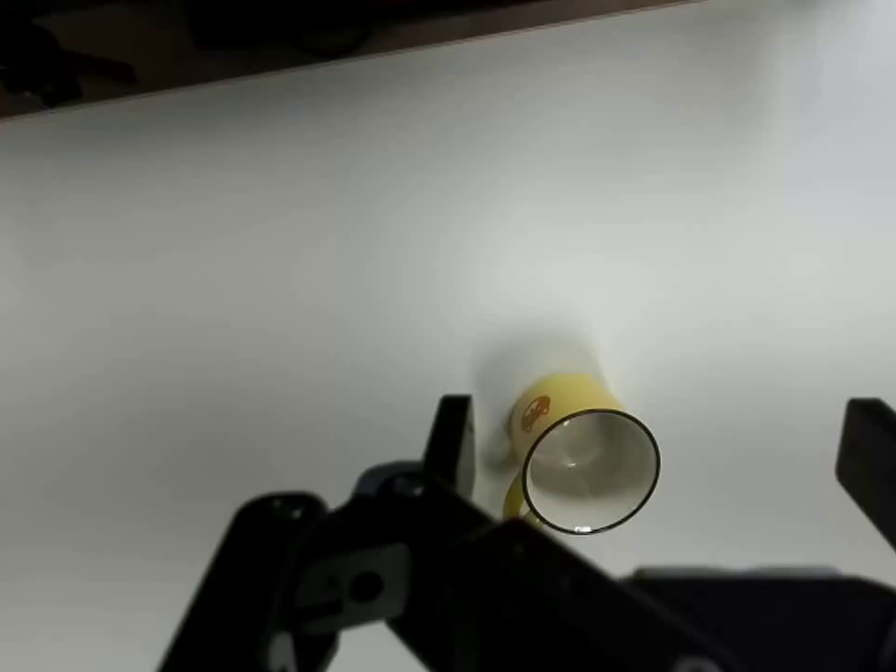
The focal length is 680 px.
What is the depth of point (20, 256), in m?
0.436
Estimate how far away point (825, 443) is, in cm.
60.1
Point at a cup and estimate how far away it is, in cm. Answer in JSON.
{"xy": [585, 446], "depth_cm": 54.6}
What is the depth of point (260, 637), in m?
0.083
